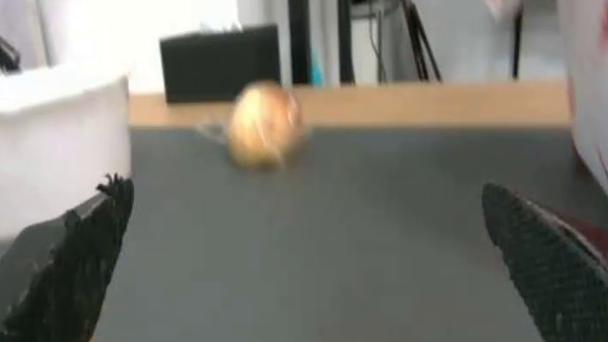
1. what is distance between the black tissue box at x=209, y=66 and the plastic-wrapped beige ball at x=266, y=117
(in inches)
14.2 inches
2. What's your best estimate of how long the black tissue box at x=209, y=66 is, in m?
0.225 meters
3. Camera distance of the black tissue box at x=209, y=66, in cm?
78.3 centimeters
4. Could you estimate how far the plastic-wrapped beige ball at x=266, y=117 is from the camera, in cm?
45.9 centimeters
